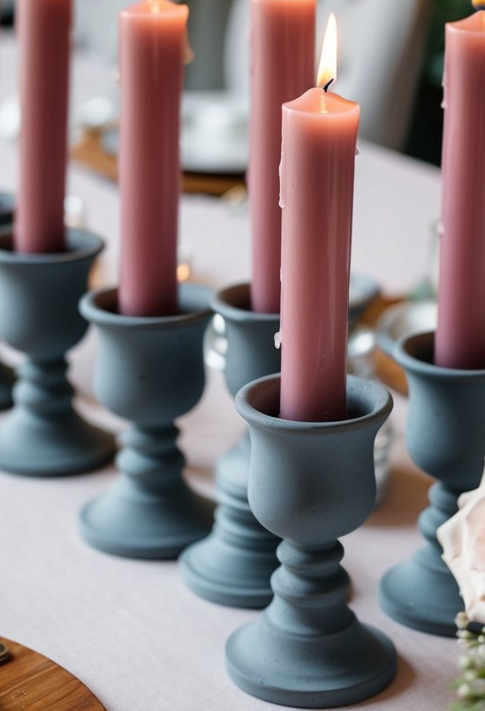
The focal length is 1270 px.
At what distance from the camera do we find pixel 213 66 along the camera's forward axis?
5002 millimetres

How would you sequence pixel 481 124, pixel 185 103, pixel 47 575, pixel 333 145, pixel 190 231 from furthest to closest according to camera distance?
pixel 185 103 → pixel 190 231 → pixel 47 575 → pixel 481 124 → pixel 333 145

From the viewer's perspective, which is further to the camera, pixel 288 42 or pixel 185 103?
pixel 185 103

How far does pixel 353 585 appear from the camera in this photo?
0.80 m

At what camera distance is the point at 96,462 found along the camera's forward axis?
3.08 ft

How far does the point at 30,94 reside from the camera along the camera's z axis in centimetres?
88

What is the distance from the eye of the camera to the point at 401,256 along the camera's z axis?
1.38 m

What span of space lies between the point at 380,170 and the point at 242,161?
0.20 metres

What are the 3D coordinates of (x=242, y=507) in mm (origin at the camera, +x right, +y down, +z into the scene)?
(0, 92, 775)

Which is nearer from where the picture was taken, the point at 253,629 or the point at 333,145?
the point at 333,145

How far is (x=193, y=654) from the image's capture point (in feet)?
2.37

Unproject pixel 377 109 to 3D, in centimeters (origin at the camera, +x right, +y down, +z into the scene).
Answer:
(24, -44, 225)

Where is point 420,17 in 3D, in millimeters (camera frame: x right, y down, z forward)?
(318, -602, 2236)

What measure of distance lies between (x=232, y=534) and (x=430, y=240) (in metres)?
0.53

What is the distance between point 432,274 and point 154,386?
0.49 meters

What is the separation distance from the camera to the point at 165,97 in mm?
754

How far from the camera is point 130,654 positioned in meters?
0.72

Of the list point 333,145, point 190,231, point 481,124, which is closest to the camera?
point 333,145

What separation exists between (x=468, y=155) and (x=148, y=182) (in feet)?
0.66

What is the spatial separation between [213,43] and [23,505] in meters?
4.25

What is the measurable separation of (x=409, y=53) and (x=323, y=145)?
5.74 feet

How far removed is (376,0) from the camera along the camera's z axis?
7.42 feet

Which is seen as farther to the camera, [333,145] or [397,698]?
[397,698]
